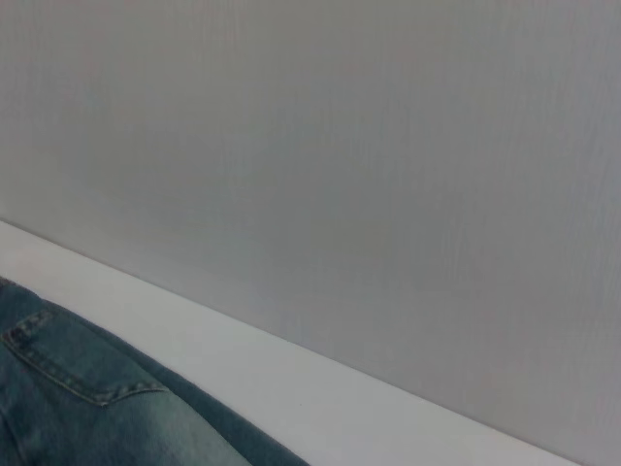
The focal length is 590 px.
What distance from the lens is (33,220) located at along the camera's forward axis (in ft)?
1.87

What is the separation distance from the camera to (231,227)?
0.43 meters

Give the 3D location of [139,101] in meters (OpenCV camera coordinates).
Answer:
(-0.127, -0.095, 0.422)

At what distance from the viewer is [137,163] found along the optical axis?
452 mm

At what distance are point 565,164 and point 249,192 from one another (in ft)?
0.67

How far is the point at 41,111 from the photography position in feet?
1.61

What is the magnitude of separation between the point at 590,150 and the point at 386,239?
0.409 ft

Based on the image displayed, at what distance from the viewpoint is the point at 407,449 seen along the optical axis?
0.34 meters

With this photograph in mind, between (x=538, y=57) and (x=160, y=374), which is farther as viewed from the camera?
(x=160, y=374)

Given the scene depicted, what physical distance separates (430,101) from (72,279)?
13.80 inches

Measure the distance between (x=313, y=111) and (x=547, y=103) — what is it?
0.13 meters

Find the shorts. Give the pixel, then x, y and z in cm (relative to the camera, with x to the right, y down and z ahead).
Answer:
(78, 408), at (-14.5, 10.6, 36.1)

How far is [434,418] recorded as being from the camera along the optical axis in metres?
0.37

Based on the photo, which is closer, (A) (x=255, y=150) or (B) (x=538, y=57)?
(B) (x=538, y=57)

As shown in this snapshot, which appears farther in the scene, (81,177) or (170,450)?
(81,177)

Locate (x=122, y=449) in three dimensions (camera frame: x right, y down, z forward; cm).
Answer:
(-11.0, 12.1, 33.5)

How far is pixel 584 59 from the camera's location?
0.26 m

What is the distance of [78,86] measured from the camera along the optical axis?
1.484 ft
